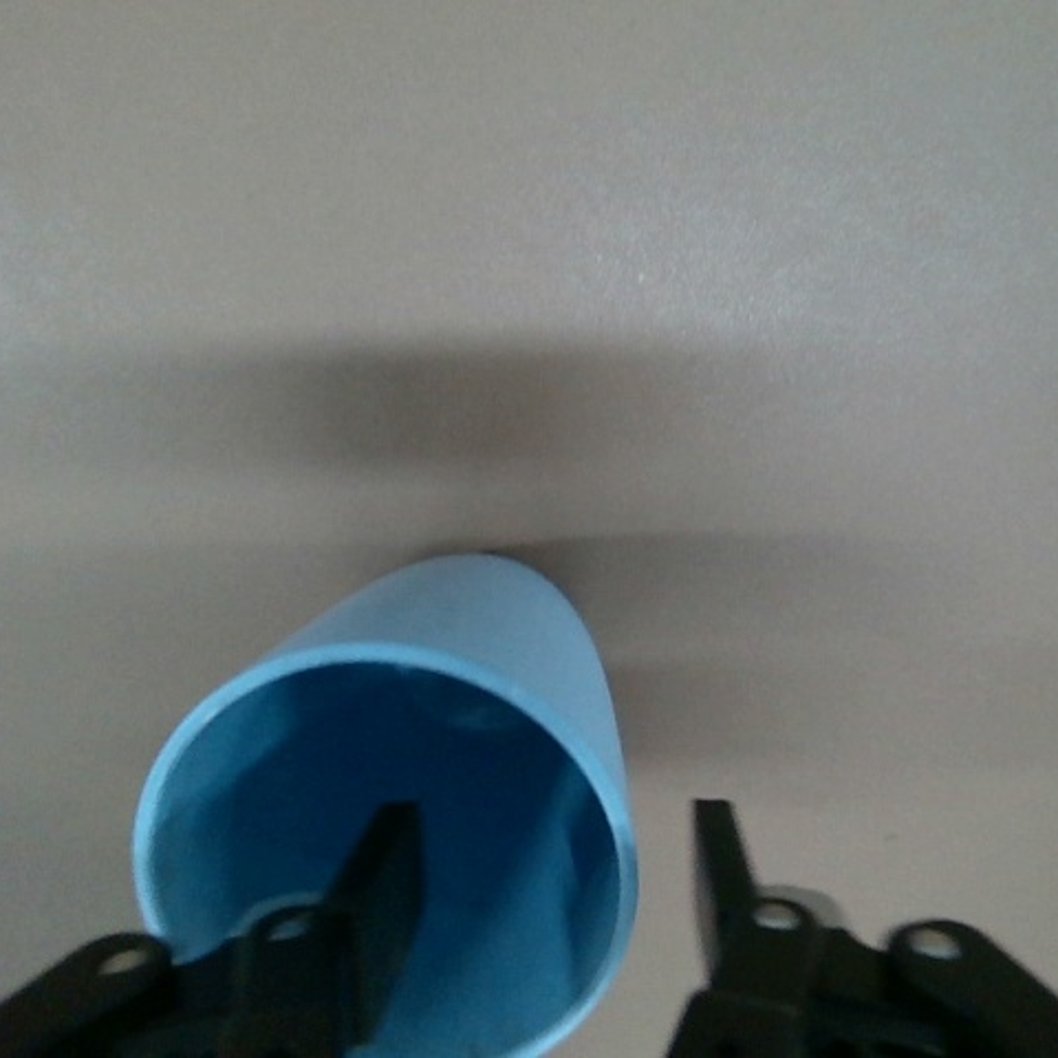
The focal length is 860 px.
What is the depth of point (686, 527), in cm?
22.2
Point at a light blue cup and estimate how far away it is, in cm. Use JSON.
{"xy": [256, 821], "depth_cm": 16.2}
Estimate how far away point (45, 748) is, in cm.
23.6
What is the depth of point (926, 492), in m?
0.220
